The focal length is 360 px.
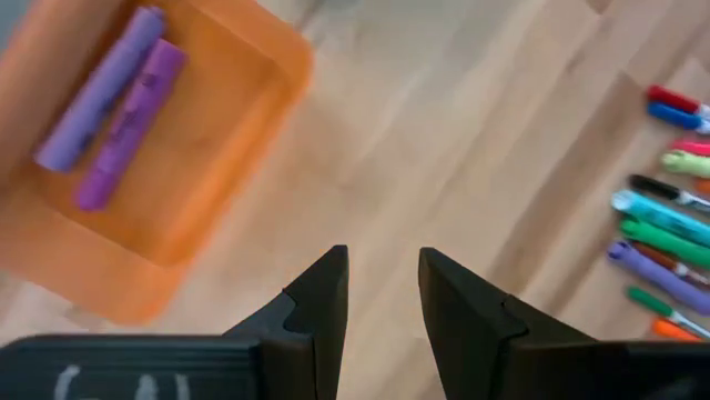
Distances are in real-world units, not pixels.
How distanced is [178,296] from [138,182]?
0.087 meters

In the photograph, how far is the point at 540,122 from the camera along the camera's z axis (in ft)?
0.962

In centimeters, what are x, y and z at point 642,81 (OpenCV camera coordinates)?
(24.3, -10.4, 30.3)

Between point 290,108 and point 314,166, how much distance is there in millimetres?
45

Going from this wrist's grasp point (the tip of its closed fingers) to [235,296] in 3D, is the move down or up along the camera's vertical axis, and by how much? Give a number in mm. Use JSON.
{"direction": "down", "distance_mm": 51}

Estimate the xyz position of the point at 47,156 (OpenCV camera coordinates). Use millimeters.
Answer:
(-193, -30, 222)

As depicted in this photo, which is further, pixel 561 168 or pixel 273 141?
pixel 561 168

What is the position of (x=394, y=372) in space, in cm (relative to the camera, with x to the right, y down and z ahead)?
(3.1, 14.1, 29.9)

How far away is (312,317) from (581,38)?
1.096ft

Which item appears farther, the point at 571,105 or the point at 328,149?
the point at 571,105

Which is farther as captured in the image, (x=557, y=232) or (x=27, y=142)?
(x=557, y=232)

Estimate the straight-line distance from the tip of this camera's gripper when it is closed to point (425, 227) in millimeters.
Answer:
184

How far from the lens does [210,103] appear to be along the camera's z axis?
0.252 m

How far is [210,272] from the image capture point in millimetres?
266

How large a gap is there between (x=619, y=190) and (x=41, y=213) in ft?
1.476

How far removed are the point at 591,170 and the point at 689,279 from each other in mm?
146

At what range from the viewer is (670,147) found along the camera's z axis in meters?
0.315

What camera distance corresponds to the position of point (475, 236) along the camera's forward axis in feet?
0.971

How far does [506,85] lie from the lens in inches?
11.21

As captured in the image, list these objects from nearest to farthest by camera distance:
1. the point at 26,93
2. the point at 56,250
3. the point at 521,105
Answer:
the point at 26,93
the point at 56,250
the point at 521,105

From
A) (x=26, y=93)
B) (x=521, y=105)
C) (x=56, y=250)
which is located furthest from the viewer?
(x=521, y=105)

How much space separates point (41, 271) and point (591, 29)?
45.3cm

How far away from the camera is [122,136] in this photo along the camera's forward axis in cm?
23.4

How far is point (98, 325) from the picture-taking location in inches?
10.15

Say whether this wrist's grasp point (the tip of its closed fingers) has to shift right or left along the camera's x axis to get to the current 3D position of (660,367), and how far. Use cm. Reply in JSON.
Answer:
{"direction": "right", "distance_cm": 2.0}

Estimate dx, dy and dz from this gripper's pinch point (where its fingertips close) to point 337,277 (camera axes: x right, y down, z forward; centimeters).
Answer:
(-1.5, -0.2, -2.8)

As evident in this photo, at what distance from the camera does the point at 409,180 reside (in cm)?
28.2
